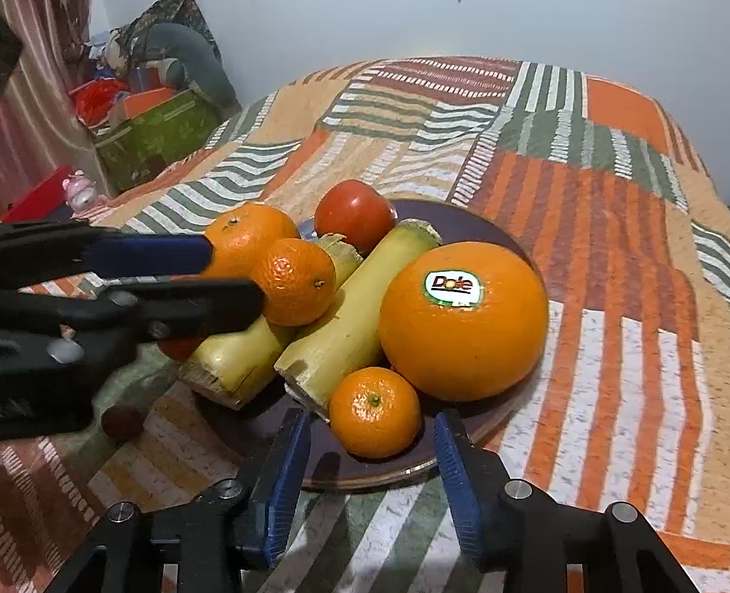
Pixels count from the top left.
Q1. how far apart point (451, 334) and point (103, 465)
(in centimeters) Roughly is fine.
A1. ~19 cm

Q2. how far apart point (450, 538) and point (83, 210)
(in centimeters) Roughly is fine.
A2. ~105 cm

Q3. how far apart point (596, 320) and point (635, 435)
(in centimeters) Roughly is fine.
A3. ~7 cm

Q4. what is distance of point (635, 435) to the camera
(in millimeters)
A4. ~117 mm

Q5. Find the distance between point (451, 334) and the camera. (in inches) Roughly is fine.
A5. ~4 in

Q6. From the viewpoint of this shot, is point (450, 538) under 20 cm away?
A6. Yes

